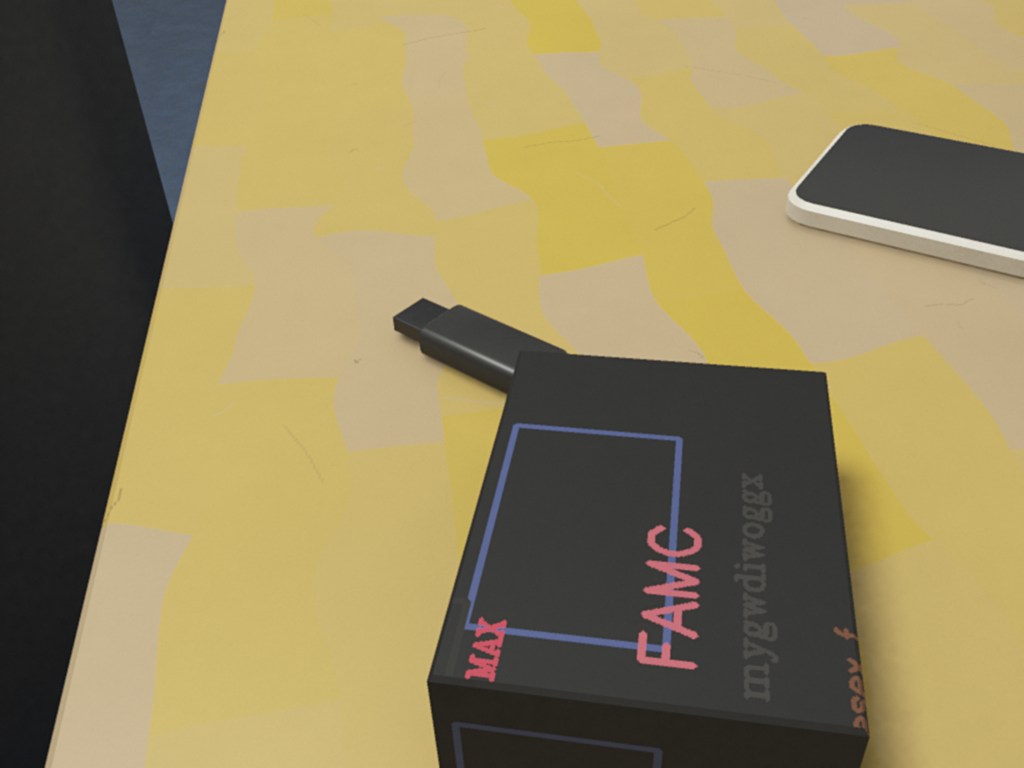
[request] How far is the box near [654, 576] from where the picture was taken? Report lengths in inches.
[reply] 6.5
[request] Please tell me whether the USB stick near [468, 341] or the spot at pixel [511, 731] is farther from the camera.
[reply] USB stick near [468, 341]
[request] Tell me: the spot at pixel [944, 146] or the spot at pixel [318, 550], which is nearer the camera?
[reply] spot at pixel [318, 550]
[request] Pick the farther one: the spot at pixel [521, 461] or the spot at pixel [394, 328].
[reply] spot at pixel [394, 328]
[request] Of the two, the spot at pixel [679, 710] and the spot at pixel [805, 359], which is closest to the camera?
[reply] spot at pixel [679, 710]
[request] In the actual world, the box near [654, 576] is how far from the USB stick near [468, 341]? Report lengths in inches.
[reply] 4.1
